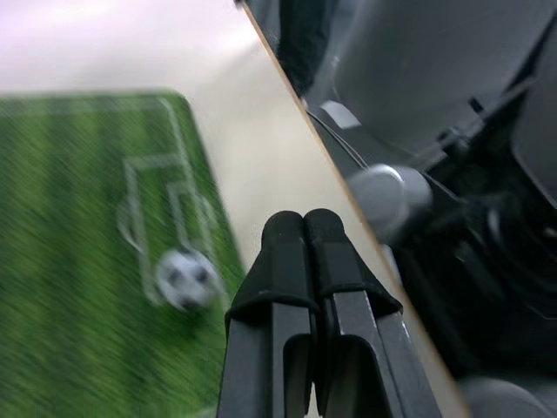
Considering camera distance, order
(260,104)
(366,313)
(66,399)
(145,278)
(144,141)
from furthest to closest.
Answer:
(260,104), (144,141), (145,278), (66,399), (366,313)

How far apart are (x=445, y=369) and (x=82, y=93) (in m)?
0.25

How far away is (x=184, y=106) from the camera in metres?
0.22

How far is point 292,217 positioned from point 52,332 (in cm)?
10.9

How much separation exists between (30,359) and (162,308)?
0.05m

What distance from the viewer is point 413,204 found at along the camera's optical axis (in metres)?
0.37

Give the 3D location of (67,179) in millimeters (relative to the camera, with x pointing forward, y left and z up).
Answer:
(172, 106, 15)

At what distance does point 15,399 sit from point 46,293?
0.04 metres

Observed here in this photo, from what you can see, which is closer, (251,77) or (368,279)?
(368,279)

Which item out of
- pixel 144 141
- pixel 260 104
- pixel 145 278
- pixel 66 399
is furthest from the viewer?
pixel 260 104

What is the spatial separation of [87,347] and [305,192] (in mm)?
127

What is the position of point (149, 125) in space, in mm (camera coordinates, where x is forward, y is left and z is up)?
(202, 76, 50)

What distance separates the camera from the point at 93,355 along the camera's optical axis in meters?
0.13

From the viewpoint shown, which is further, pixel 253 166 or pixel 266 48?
pixel 266 48

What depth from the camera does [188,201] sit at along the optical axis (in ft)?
0.58

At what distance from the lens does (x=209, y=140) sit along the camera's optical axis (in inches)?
8.16

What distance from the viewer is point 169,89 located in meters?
0.23

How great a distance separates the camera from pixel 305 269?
0.07 m

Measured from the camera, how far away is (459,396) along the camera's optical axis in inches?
5.68

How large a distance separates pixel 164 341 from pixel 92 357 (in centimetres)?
2.6

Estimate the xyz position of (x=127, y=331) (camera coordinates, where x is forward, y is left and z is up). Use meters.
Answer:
(0.136, 0.060, -0.048)

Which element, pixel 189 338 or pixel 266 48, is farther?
pixel 266 48

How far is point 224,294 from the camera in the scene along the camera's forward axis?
0.15 m
